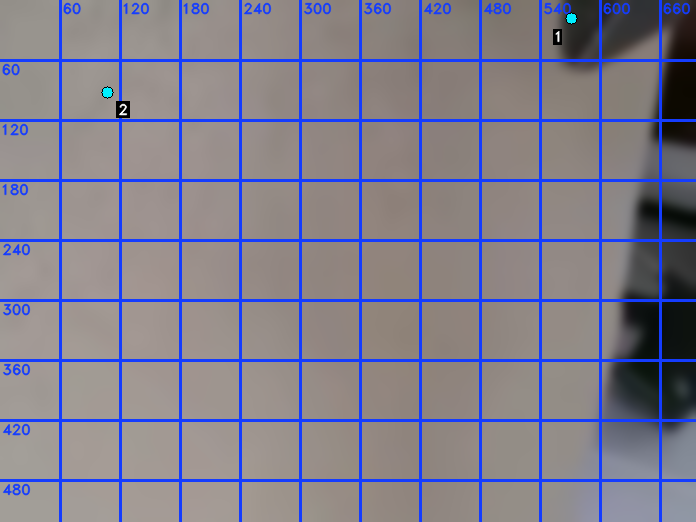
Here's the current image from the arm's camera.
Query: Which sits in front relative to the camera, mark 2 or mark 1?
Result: Mark 1.
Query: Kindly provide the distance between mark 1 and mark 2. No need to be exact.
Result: Approximately 13 centimeters.
